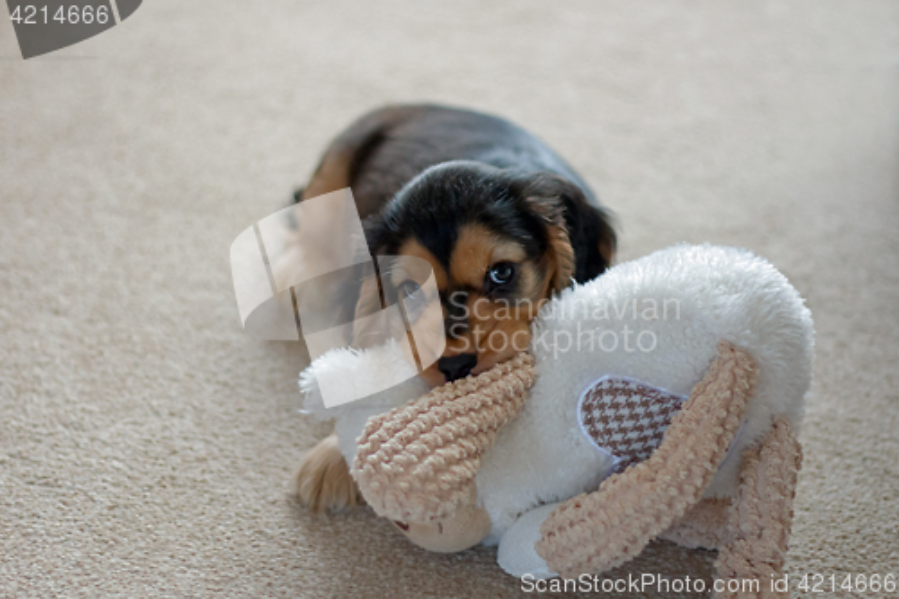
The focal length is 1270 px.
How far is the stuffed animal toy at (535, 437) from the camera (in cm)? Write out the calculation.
Endpoints: (299, 386), (808, 386)
Physical span ≈ 26.6 cm
Span in pixels = 808 - 299 = 509 px
Distance = focal length · physical span / span in pixels = 1270 · 26.6 / 509 = 66.4 cm
